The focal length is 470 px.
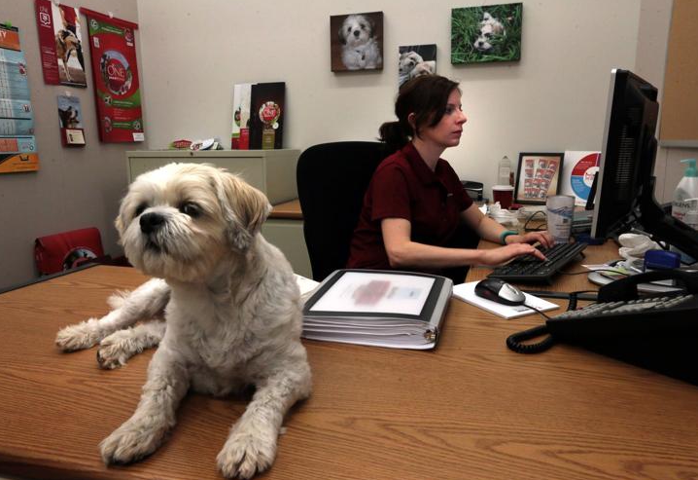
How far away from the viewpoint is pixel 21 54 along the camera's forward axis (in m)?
2.49

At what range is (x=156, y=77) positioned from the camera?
3.32 m

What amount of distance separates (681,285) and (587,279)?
266 mm

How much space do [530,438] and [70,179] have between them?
3.03 meters

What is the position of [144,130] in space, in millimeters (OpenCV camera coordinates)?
(-1489, -792, 3391)

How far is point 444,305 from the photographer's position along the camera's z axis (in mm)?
939

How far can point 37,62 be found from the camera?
259 cm

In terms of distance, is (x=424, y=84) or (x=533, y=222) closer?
(x=424, y=84)

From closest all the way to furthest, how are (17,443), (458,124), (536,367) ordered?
(17,443)
(536,367)
(458,124)

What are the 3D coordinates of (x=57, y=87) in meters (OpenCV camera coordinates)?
(-1.70, -0.89, 2.72)

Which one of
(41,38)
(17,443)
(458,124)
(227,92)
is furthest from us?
(227,92)

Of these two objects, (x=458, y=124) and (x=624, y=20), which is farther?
(x=624, y=20)

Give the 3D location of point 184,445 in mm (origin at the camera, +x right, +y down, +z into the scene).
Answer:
(-209, 260, 591)

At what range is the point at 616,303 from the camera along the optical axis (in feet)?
2.75

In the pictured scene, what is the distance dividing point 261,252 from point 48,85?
2.62m

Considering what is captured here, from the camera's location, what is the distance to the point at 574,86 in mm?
2565

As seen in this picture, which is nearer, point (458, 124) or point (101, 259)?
point (458, 124)

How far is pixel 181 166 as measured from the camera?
760 mm

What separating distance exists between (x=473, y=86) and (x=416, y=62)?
36 centimetres

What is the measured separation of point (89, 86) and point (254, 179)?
1.26m

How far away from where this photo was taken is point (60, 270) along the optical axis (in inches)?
105

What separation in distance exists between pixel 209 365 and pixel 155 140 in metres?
3.12

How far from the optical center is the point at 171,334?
0.73 metres
